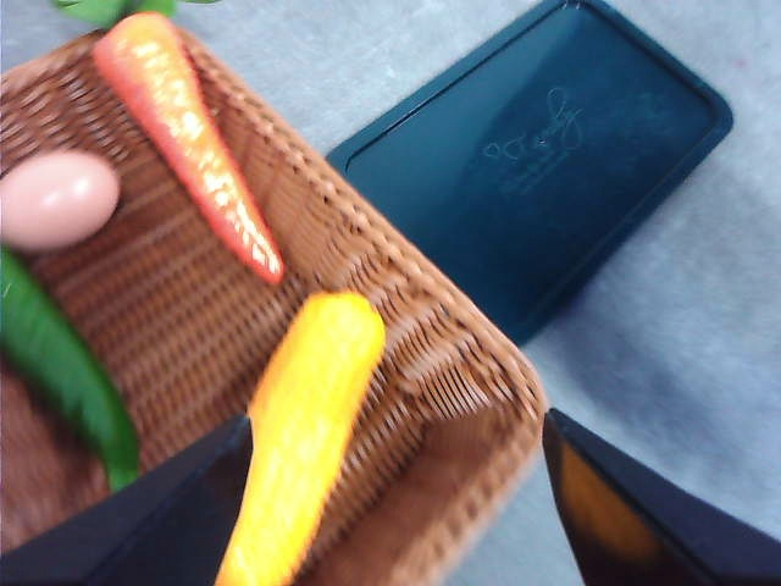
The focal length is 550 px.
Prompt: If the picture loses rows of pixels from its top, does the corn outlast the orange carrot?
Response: Yes

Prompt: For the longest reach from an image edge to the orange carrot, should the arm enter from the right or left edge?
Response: Right

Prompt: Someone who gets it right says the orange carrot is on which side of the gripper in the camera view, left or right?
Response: Left

